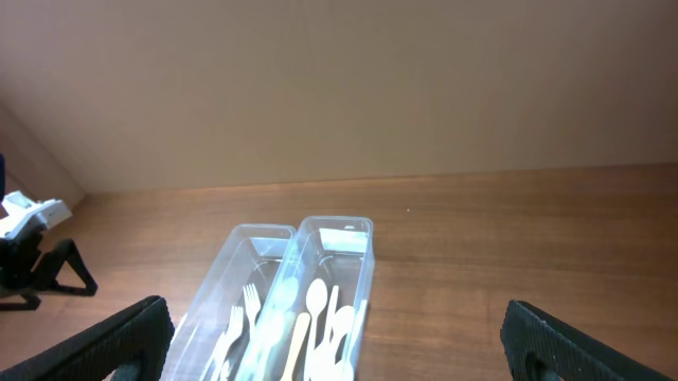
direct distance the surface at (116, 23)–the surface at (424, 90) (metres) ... 0.581
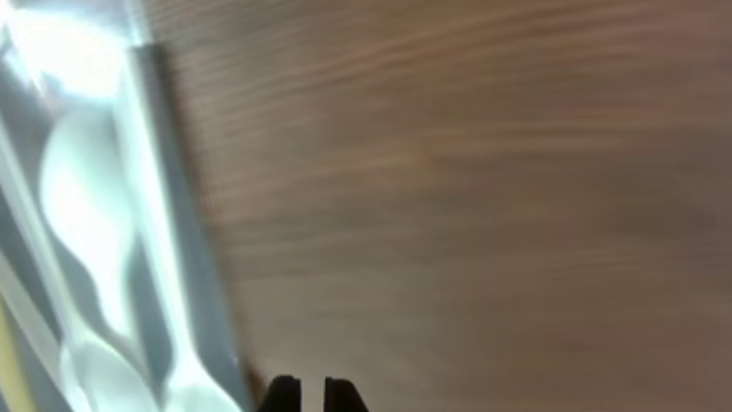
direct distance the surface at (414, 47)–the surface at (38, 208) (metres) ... 0.140
